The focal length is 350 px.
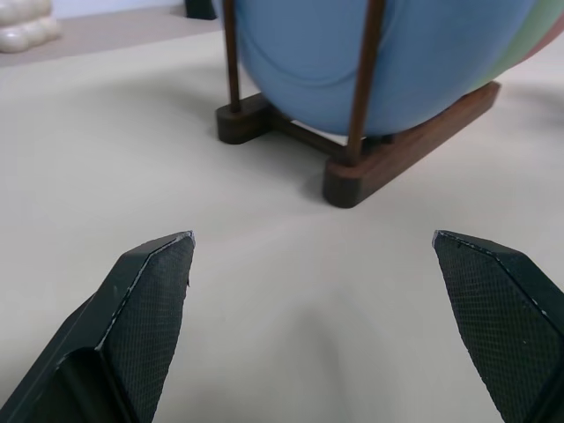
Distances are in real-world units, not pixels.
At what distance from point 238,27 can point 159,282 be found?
0.590 feet

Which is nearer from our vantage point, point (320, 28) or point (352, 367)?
point (352, 367)

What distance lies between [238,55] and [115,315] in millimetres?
197

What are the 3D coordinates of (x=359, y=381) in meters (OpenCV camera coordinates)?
(0.026, 0.057, 0.116)

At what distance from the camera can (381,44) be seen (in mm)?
150

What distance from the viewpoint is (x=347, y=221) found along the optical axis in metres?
0.182

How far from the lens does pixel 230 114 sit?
0.237 m

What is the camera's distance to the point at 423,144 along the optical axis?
226mm

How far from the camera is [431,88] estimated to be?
0.516ft

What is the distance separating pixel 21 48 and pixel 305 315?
469 mm

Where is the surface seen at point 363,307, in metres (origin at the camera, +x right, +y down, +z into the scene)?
(0.032, 0.038, 0.138)

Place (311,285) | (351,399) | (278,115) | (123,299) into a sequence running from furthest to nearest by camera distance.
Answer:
(278,115)
(311,285)
(351,399)
(123,299)

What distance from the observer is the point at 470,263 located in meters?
0.084

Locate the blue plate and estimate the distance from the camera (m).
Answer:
(388, 63), 0.153 m

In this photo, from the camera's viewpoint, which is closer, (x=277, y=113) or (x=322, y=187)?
(x=322, y=187)

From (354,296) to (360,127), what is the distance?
8.3cm

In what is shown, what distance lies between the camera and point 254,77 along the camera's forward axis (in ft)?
0.727

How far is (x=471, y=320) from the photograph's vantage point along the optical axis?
3.28 inches
